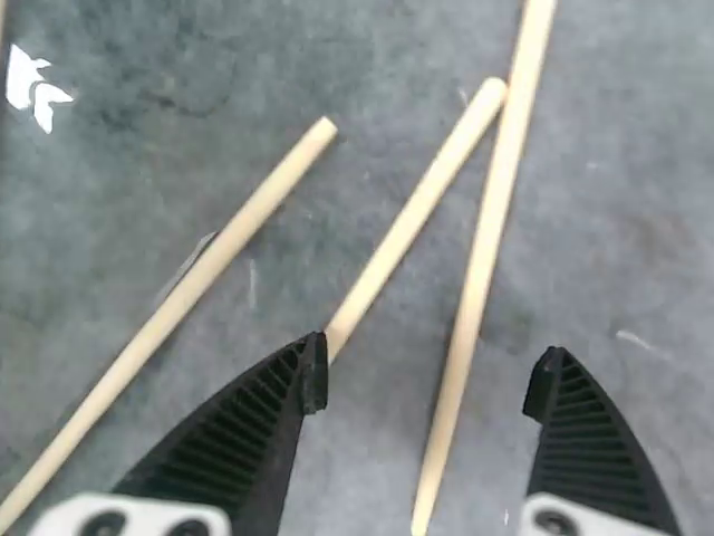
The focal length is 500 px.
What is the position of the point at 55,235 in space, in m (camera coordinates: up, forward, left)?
(0.008, 0.116, 0.072)

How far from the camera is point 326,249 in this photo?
0.394 ft

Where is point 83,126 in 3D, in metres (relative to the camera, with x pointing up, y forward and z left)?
(0.031, 0.109, 0.061)

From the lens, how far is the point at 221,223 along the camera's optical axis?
11.7 cm

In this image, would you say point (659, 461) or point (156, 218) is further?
point (659, 461)

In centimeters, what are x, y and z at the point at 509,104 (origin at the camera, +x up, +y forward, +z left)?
(3.6, 11.0, -3.1)

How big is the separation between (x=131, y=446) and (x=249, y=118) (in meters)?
0.091

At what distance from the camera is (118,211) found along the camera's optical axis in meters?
0.115

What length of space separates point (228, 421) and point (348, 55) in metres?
0.078

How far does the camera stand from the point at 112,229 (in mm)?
116

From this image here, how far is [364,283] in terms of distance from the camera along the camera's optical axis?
119 millimetres

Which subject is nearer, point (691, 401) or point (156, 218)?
point (156, 218)

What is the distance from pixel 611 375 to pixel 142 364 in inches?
4.76

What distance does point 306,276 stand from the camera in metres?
0.122

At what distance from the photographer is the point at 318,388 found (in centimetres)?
11.1

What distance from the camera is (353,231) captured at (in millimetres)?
119

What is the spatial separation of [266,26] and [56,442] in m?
0.115

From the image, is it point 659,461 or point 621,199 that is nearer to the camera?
point 621,199

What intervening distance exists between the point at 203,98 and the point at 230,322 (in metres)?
0.052

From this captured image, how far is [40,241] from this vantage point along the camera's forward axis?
0.117 metres

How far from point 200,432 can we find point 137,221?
5.3cm
